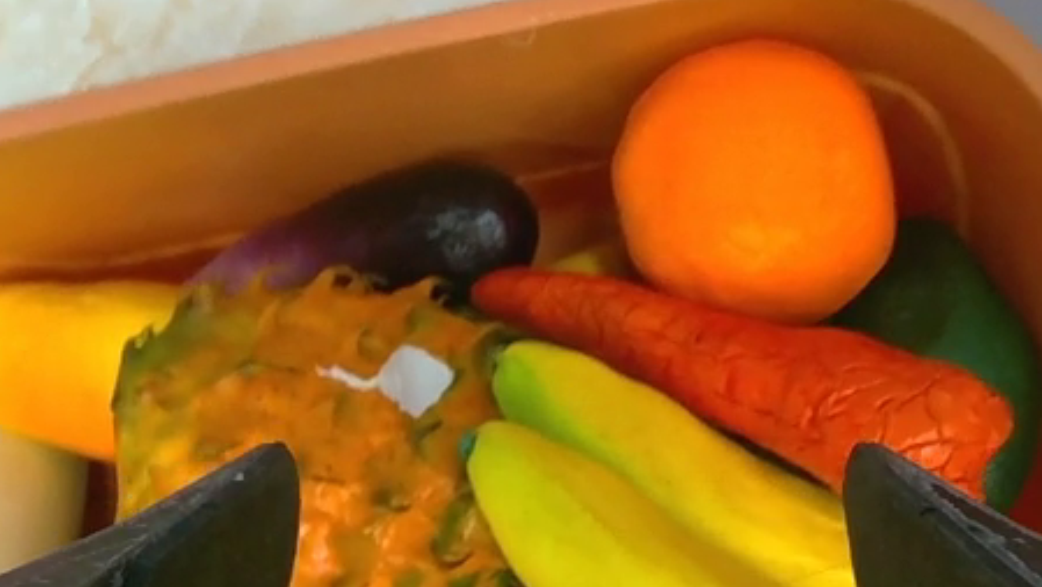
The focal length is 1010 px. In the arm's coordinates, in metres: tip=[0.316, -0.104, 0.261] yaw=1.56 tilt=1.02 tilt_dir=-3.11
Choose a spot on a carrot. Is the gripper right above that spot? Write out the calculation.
Carrot: pixel (750, 370)
Going straight down, the gripper lands at: (601, 462)
Error right in the picture ≈ 0.033 m
Error up in the picture ≈ 0.020 m
Picture right, in the arm's axes = (cos(yaw), sin(yaw)) = (cos(1.56), sin(1.56)) = (0.011, 1.000)
Picture up, in the arm's axes = (-sin(yaw), cos(yaw)) = (-1.000, 0.011)
Move = error right × picture right + error up × picture up = 0.033 × (0.011, 1.000) + 0.020 × (-1.000, 0.011) = (-0.020, 0.033) m
Goal = tip + move = (0.316, -0.104) + (-0.020, 0.033) = (0.296, -0.071) m
Distance to move = √((-0.020)² + 0.033²) = 0.039 m
Lined up (within 0.02 m)? 0.039 ≥ 0.02, so no
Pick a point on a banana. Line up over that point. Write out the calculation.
Banana: pixel (657, 548)
Going straight down, the gripper lands at: (601, 462)
Error right in the picture ≈ 0.012 m
Error up in the picture ≈ -0.018 m
Picture right, in the arm's axes = (cos(yaw), sin(yaw)) = (cos(1.56), sin(1.56)) = (0.011, 1.000)
Picture up, in the arm's axes = (-sin(yaw), cos(yaw)) = (-1.000, 0.011)
Move = error right × picture right + error up × picture up = 0.012 × (0.011, 1.000) + (-0.018) × (-1.000, 0.011) = (0.018, 0.012) m
Goal = tip + move = (0.316, -0.104) + (0.018, 0.012) = (0.334, -0.092) m
Distance to move = √(0.018² + 0.012²) = 0.022 m
Lined up to begin with (within 0.02 m)? 0.022 ≥ 0.02, so no
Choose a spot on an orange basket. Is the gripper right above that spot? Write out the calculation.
Orange basket: pixel (312, 82)
Going straight down, the gripper lands at: (601, 462)
Error right in the picture ≈ -0.072 m
Error up in the picture ≈ 0.092 m
Picture right, in the arm's axes = (cos(yaw), sin(yaw)) = (cos(1.56), sin(1.56)) = (0.011, 1.000)
Picture up, in the arm's axes = (-sin(yaw), cos(yaw)) = (-1.000, 0.011)
Move = error right × picture right + error up × picture up = -0.072 × (0.011, 1.000) + 0.092 × (-1.000, 0.011) = (-0.093, -0.071) m
Goal = tip + move = (0.316, -0.104) + (-0.093, -0.071) = (0.223, -0.175) m
Distance to move = √((-0.093)² + (-0.071)²) = 0.117 m
Lined up (within 0.02 m)? 0.117 ≥ 0.02, so no
